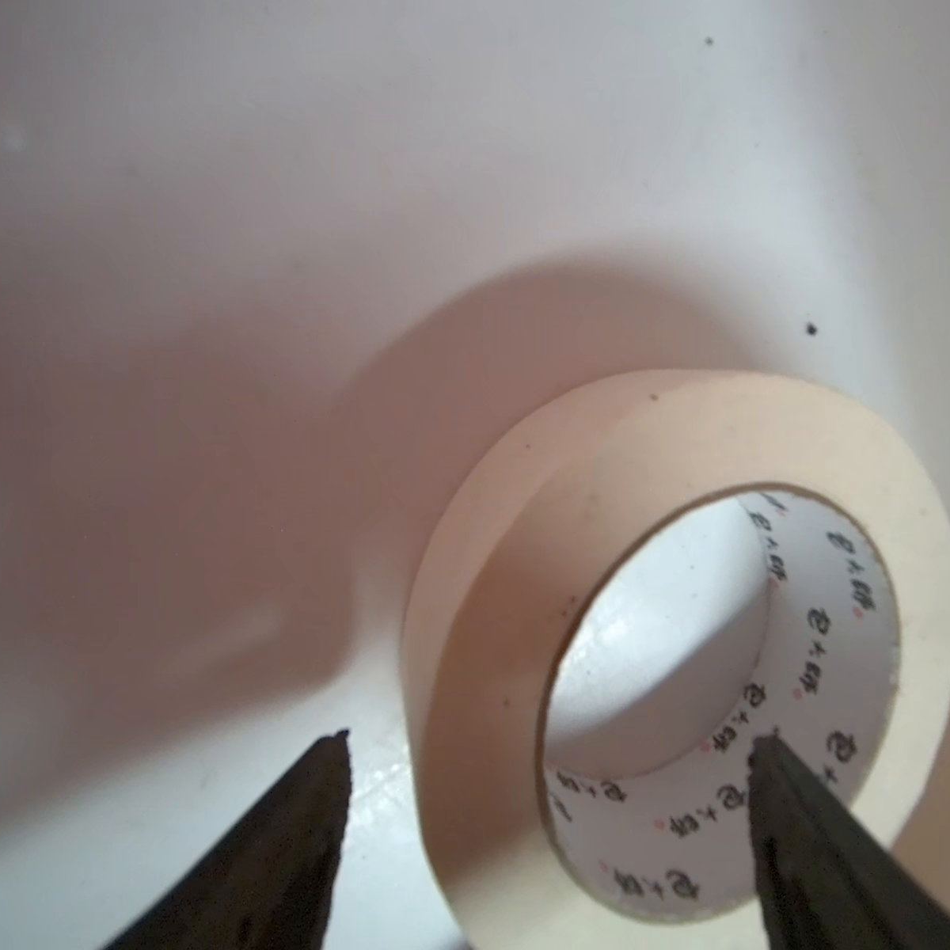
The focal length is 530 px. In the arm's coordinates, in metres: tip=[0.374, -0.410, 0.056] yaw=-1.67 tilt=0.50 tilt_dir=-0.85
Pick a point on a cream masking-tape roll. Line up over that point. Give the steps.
Cream masking-tape roll: pixel (874, 641)
Going straight down, the gripper lands at: (541, 761)
Error right in the image ≈ 0.074 m
Error up in the image ≈ 0.011 m
Image right, in the arm's axes = (cos(yaw), sin(yaw)) = (cos(-1.67), sin(-1.67)) = (-0.099, -0.995)
Image up, in the arm's axes = (-sin(yaw), cos(yaw)) = (0.995, -0.099)
Move = error right × image right + error up × image up = 0.074 × (-0.099, -0.995) + 0.011 × (0.995, -0.099) = (0.004, -0.075) m
Goal = tip + move = (0.374, -0.410) + (0.004, -0.075) = (0.378, -0.485) m
Length of the move = √(0.004² + (-0.075)²) = 0.075 m
Lined up to begin with (within 0.02 m)? 0.075 ≥ 0.02, so no
